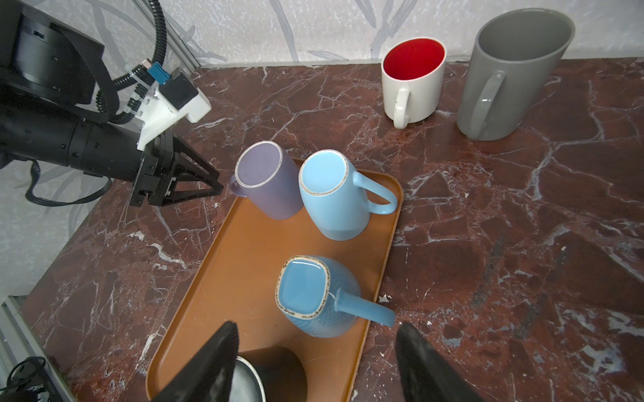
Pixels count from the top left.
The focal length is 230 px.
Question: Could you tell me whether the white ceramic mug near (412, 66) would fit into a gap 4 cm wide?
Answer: no

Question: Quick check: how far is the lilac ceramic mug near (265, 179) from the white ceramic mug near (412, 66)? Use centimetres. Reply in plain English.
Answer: Approximately 28.4 cm.

